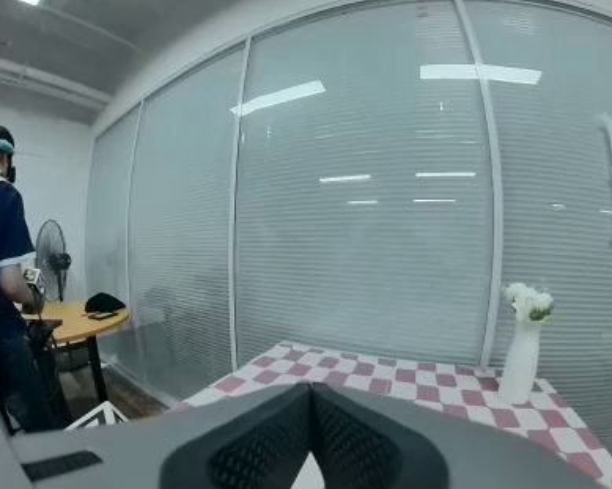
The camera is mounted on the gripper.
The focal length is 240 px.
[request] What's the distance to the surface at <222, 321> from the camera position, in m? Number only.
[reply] 1.127
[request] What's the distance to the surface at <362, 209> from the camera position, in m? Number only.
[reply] 0.867
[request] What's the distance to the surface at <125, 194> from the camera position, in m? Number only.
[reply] 1.590
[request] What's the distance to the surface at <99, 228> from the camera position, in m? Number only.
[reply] 1.790
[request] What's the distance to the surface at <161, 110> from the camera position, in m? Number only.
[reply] 1.449
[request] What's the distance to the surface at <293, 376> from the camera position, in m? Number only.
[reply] 0.659
